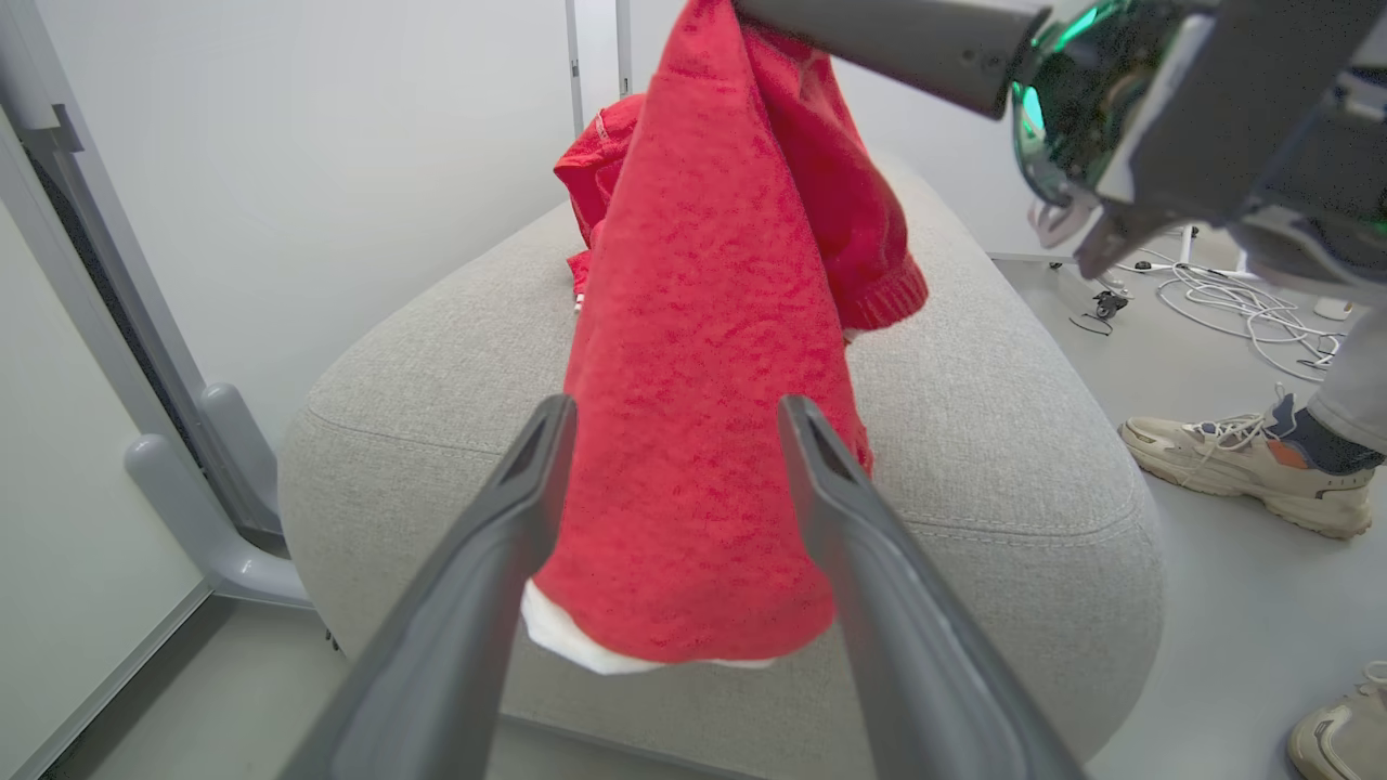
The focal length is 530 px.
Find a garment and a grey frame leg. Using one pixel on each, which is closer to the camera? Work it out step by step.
Garment: at (694, 434), depth ≈ 14.9 cm
Grey frame leg: at (206, 508), depth ≈ 50.1 cm
Compare the depths: 14.9 < 50.1
Closer to the camera: garment
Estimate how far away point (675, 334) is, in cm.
14.6
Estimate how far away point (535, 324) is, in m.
0.364
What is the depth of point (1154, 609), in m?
0.250
